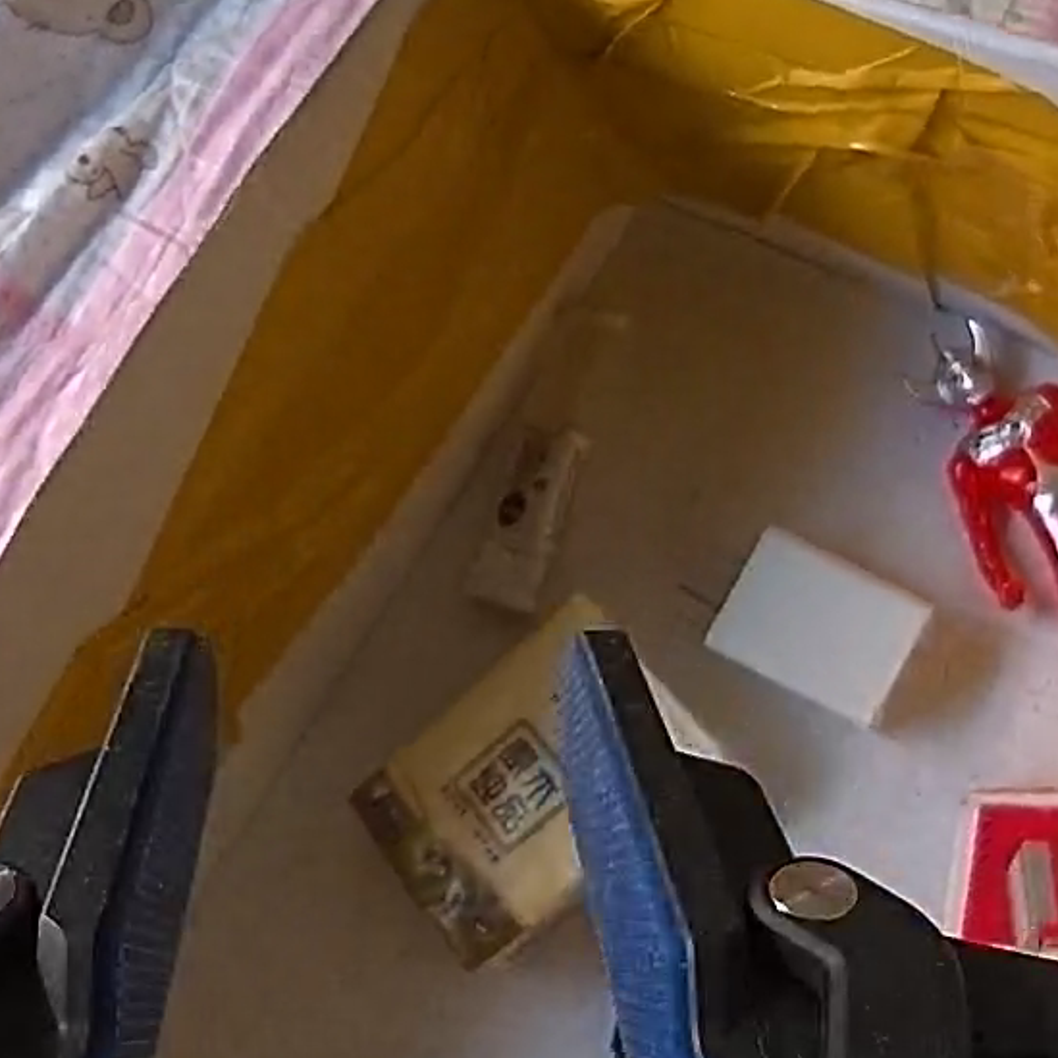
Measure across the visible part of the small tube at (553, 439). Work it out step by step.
True span ~ 8.2 cm
Edge pixels: (499, 608), (594, 315)
Apparent span = sqrt((594 - 499)**2 + (608 - 315)**2) = 308 px
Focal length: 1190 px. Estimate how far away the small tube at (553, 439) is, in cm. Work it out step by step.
Distance from the camera = focal length * true span / apparent span = 1190 * 8.2 / 308 = 31.7 cm
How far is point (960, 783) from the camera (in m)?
0.22
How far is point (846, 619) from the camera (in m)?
0.23
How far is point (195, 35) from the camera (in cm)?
45.6
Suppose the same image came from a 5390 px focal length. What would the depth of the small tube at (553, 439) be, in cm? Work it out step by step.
Distance from the camera = focal length * true span / apparent span = 5390 * 8.2 / 308 = 143.5 cm
